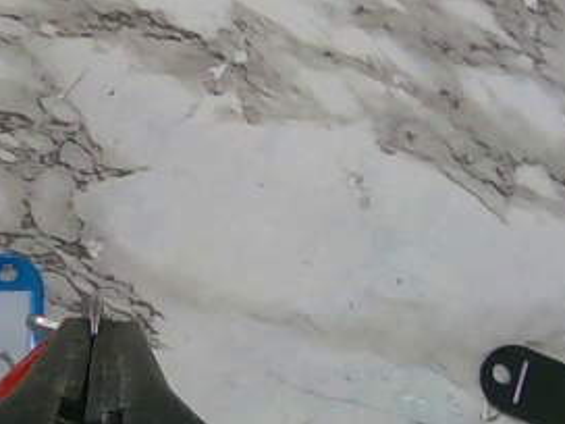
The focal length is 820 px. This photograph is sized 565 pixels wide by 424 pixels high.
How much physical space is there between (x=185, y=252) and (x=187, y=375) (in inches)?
1.52

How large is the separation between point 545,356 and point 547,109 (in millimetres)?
87

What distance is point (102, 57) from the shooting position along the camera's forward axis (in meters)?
0.27

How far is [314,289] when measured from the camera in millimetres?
262

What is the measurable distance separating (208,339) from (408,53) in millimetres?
124

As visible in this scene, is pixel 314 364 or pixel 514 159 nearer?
pixel 314 364

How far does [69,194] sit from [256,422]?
0.301 ft

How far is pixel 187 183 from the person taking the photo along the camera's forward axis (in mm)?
265

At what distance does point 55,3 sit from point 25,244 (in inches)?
3.44

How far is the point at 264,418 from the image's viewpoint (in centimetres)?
24.6

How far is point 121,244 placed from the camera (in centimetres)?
25.4

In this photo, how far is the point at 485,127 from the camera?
29.4 centimetres

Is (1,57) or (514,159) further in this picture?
(514,159)

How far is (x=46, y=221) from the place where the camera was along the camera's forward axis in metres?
0.25

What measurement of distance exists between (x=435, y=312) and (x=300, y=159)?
0.213ft

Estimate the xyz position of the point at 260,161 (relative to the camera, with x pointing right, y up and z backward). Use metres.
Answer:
(-0.008, 0.017, -0.273)

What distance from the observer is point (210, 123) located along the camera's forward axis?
10.76 inches

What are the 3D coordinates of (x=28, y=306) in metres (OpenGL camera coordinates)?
(-0.077, -0.029, -0.239)

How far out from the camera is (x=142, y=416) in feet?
0.31

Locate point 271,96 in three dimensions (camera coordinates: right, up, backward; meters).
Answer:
(-0.005, 0.039, -0.281)
